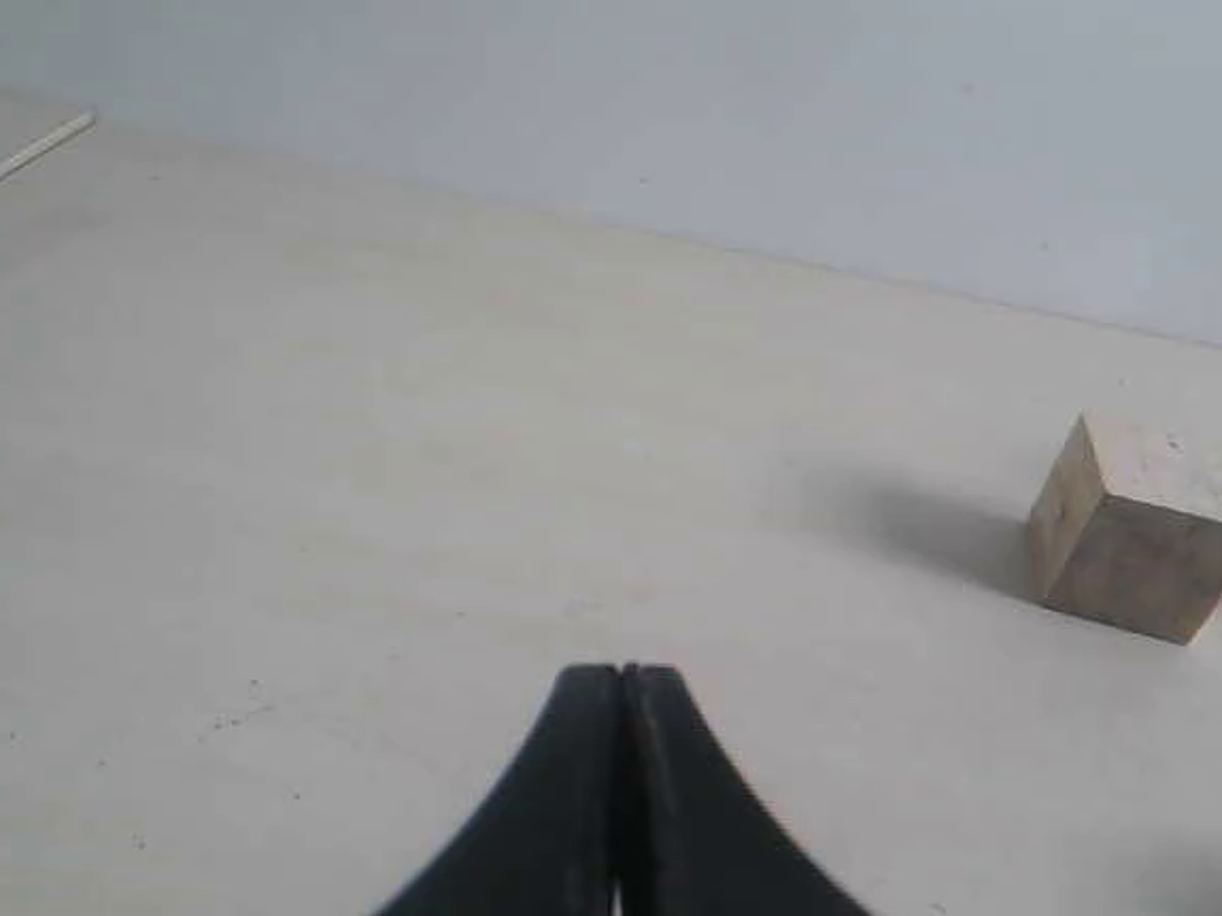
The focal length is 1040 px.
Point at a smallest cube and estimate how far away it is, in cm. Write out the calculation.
Location: (1144, 530)
Edge pixels: (1118, 626), (1172, 434)
Size in the image = sqrt((1172 - 1118)**2 + (626 - 434)**2) = 199 px
Actual size ~ 7.8 cm
Distance from the camera = focal length * actual size / size in the image = 1040 * 7.8 / 199 = 40.8 cm
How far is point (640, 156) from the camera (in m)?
0.65
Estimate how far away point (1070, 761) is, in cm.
35.1
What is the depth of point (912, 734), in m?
0.35
